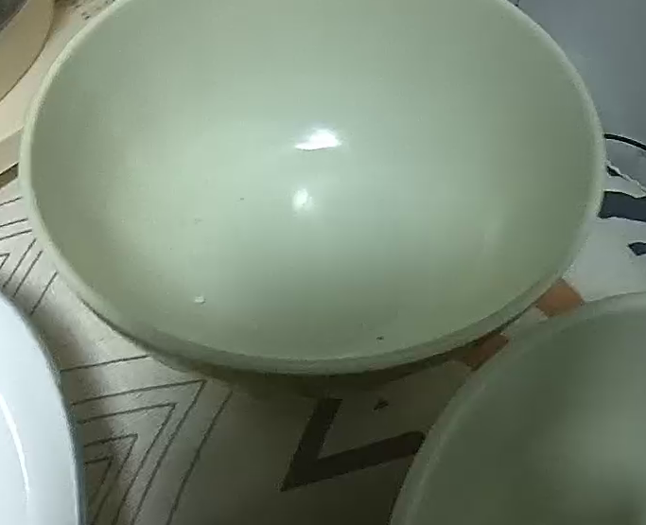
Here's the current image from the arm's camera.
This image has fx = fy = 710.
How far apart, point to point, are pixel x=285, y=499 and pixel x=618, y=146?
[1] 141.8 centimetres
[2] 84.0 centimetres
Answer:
2
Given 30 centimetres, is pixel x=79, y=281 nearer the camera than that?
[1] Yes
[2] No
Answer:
1
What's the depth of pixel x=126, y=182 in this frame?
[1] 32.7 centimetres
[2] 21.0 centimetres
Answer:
2
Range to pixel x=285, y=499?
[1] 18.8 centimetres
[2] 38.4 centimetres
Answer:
1
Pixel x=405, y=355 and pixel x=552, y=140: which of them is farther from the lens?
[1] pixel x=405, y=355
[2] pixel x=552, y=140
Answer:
2
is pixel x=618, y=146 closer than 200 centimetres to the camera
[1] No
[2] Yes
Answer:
2
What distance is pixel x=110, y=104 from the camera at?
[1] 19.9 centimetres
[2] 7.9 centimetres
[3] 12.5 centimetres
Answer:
1
